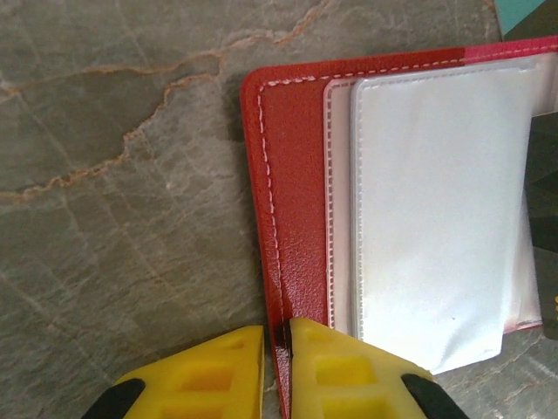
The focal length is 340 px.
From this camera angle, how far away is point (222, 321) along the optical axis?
87 millimetres

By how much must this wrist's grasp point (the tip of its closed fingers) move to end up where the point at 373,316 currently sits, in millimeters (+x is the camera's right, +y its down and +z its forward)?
(27, -5, 3)

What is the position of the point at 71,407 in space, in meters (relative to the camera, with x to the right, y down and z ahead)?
(-0.046, 0.045, 0.077)

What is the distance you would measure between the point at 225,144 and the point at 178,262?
1.12 inches

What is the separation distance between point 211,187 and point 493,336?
0.358 ft

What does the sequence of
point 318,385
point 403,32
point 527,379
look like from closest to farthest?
point 318,385 → point 403,32 → point 527,379

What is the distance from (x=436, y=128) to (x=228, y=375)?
2.98 inches

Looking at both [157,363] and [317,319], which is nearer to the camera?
[157,363]

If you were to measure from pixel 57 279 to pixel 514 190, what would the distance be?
121 millimetres

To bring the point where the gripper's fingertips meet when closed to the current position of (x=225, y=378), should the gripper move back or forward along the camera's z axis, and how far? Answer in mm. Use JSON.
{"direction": "back", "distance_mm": 23}

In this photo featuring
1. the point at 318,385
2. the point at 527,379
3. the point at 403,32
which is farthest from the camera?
the point at 527,379

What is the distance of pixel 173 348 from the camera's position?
83mm

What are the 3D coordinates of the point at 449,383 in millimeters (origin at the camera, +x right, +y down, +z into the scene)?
(70, 70, 137)

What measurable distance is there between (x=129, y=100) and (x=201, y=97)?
14 mm

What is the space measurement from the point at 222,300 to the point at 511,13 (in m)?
0.11

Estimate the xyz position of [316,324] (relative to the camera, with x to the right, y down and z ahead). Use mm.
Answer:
(11, 28, 86)

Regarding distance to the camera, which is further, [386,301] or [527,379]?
[527,379]

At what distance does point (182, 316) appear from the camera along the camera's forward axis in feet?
0.27

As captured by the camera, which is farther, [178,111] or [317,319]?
[317,319]

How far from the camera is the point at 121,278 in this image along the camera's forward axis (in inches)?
2.90

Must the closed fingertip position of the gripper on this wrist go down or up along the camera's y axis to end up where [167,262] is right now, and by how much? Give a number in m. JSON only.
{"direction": "up", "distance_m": 0.023}

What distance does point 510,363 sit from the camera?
152mm

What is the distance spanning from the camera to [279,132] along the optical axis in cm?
7.4

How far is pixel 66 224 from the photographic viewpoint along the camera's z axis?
6.7 centimetres

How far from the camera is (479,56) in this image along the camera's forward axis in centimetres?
8.6

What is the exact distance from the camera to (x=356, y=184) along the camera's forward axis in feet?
0.27

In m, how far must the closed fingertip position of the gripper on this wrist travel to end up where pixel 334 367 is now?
0.03
